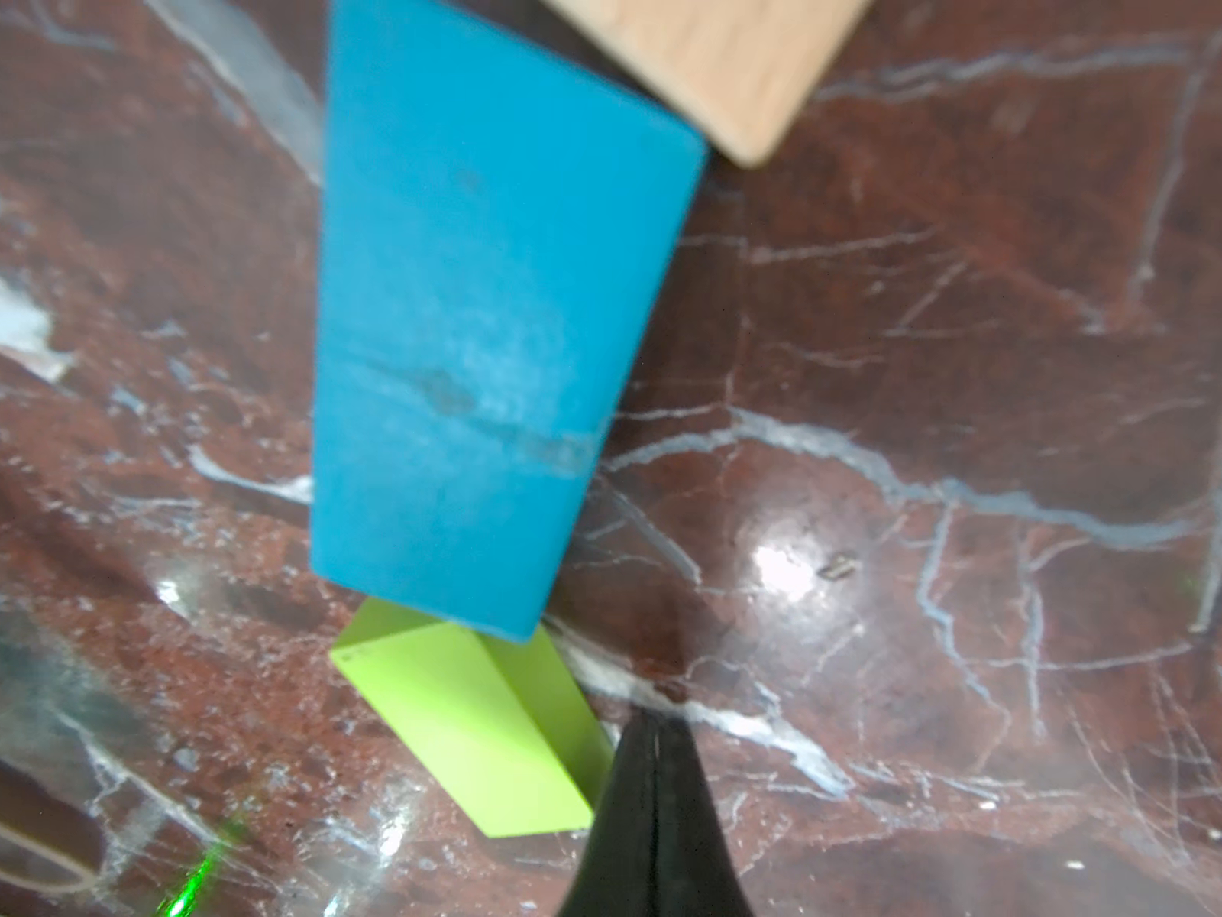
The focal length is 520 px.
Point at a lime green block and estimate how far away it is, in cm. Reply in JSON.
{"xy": [480, 701], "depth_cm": 7.6}
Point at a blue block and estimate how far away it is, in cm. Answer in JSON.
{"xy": [510, 183], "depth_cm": 4.2}
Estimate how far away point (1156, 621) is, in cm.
7.8
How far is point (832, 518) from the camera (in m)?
0.07
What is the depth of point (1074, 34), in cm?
4.6
